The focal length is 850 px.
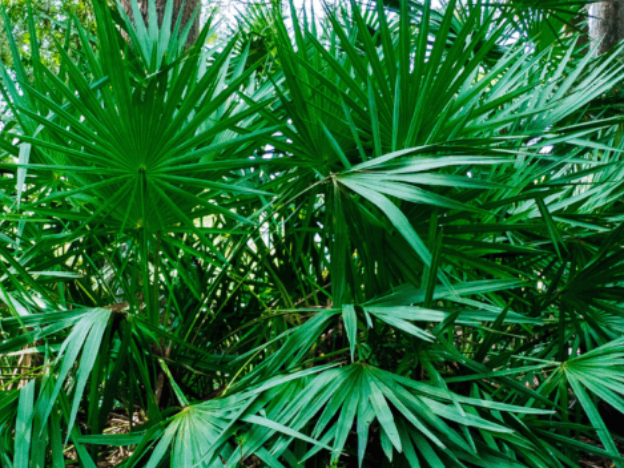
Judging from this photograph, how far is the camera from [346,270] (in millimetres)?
2923

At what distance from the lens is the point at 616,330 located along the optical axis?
3.71 meters

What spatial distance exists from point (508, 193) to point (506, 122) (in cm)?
58

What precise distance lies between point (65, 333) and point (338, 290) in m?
1.00

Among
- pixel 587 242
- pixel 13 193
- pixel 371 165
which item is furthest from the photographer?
pixel 587 242

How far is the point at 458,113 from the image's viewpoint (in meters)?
3.25

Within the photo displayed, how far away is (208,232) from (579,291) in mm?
1590

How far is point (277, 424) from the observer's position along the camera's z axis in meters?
2.51

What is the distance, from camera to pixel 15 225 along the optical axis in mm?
3260

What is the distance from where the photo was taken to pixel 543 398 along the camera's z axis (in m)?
3.12

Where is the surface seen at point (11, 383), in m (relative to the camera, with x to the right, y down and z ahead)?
(-1.16, 0.58, 3.21)

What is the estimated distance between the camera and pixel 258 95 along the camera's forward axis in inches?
134

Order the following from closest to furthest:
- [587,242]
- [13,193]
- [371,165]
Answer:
1. [371,165]
2. [13,193]
3. [587,242]

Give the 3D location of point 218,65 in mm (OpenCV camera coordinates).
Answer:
(-299, -535, 2715)

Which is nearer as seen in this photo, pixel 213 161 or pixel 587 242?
pixel 213 161

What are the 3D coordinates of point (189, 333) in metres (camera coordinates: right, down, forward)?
(-0.48, 0.38, 3.28)

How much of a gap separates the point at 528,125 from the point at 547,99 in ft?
0.66

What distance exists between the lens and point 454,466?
9.43 ft

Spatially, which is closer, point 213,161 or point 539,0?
point 213,161

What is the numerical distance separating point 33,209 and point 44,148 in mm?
235

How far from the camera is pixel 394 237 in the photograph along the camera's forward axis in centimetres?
302

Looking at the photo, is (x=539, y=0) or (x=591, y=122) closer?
(x=591, y=122)

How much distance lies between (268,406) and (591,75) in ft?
6.69
